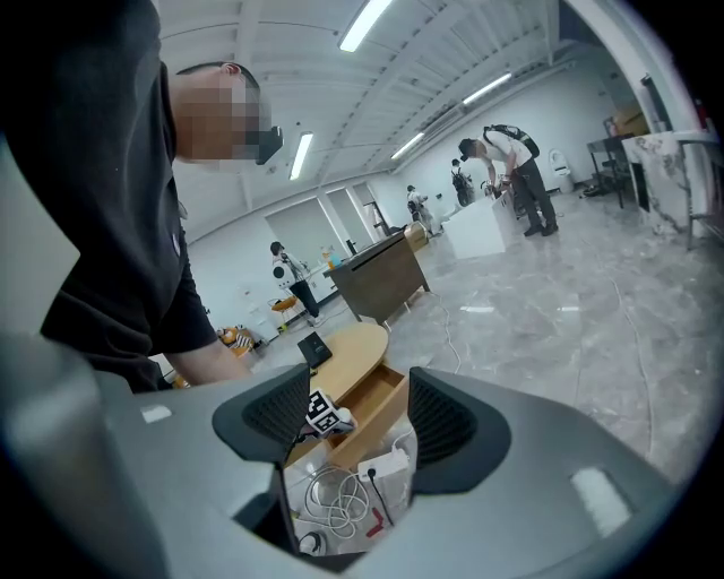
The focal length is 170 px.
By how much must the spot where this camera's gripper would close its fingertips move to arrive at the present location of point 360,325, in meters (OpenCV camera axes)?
(0.001, 0.185, 0.829)

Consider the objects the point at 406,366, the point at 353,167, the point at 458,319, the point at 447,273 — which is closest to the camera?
the point at 406,366

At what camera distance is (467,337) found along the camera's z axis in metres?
0.993

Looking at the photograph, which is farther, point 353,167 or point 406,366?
point 353,167

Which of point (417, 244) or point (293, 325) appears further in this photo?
point (417, 244)

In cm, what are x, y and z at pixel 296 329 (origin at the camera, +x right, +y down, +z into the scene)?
(-123.3, 89.8, 307.5)

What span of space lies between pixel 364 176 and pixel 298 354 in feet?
17.077

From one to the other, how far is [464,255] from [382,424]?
91.54 inches

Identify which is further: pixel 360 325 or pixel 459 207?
pixel 459 207

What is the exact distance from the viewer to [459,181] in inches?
144.47

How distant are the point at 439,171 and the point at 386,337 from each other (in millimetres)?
5347

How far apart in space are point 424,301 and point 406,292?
0.250 m

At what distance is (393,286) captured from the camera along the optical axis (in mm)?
1584

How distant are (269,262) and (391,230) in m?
3.353

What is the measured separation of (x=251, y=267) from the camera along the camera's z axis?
3296mm

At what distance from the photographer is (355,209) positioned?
479.8 cm

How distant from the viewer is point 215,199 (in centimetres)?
232.2

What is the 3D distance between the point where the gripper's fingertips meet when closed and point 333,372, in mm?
629

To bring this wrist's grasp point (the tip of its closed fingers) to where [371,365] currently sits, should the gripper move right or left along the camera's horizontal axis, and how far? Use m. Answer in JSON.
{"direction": "right", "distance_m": 0.044}

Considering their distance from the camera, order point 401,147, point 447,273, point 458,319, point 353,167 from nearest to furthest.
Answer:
1. point 458,319
2. point 447,273
3. point 401,147
4. point 353,167

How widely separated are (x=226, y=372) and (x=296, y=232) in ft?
13.521

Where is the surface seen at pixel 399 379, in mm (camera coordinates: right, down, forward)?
(137, 345, 551)

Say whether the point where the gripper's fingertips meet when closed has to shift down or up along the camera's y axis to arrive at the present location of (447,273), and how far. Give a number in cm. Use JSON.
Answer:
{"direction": "up", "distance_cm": 17.9}

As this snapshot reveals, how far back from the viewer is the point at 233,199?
2.711 metres

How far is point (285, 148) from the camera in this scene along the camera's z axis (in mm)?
2257

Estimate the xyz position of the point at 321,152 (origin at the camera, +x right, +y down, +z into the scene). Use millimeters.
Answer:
(-801, -2650, 2901)

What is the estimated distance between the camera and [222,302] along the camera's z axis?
291.9 cm
